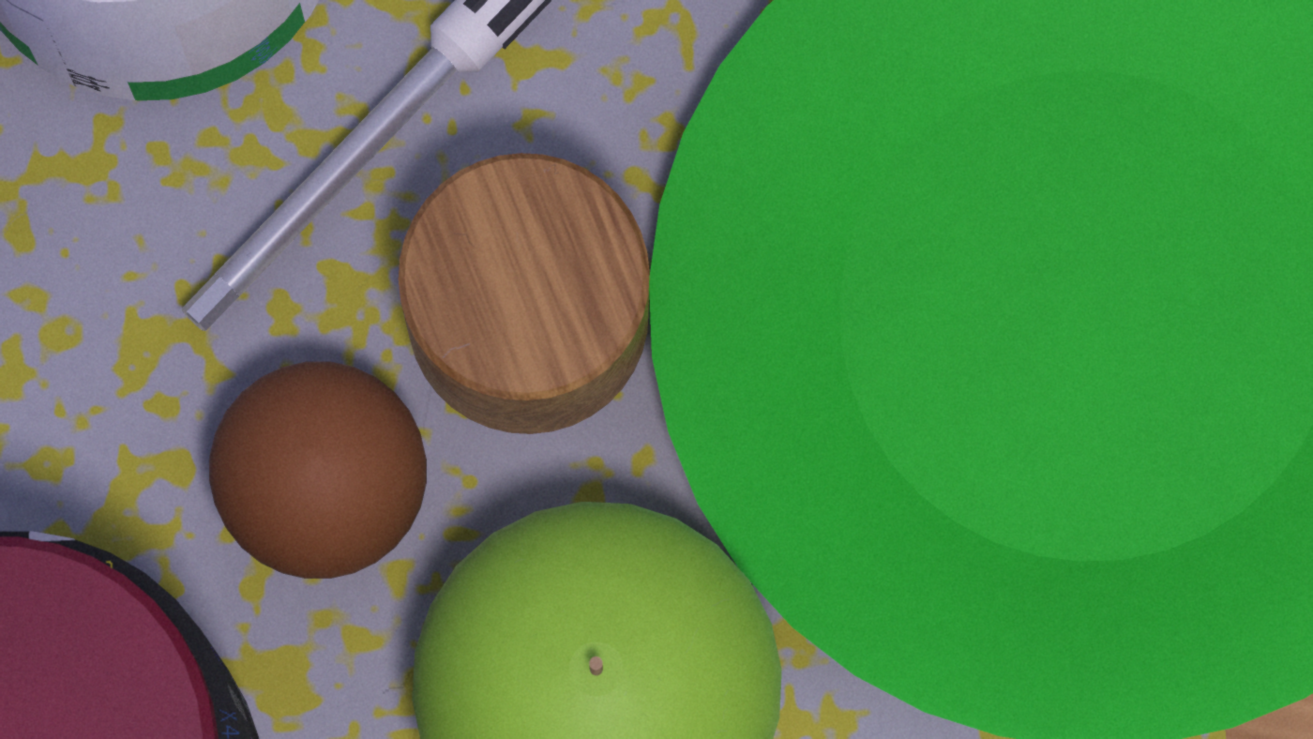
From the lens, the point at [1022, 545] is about 1.08 metres away.
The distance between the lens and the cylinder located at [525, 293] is 1.04 metres.
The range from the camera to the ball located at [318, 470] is 1.04 metres.
